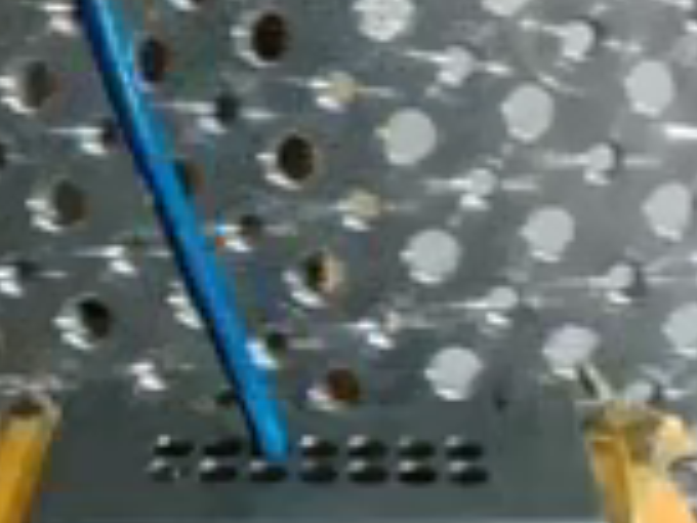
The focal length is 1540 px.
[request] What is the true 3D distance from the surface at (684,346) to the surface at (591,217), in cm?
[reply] About 2.8 centimeters.
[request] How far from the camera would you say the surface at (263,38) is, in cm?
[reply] 27.0 centimeters from the camera.
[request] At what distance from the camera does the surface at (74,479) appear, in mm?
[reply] Its depth is about 115 millimeters.
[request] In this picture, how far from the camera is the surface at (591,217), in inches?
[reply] The depth is 10.7 inches.
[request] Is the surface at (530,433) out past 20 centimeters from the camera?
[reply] No.
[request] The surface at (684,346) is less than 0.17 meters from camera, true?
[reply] No.
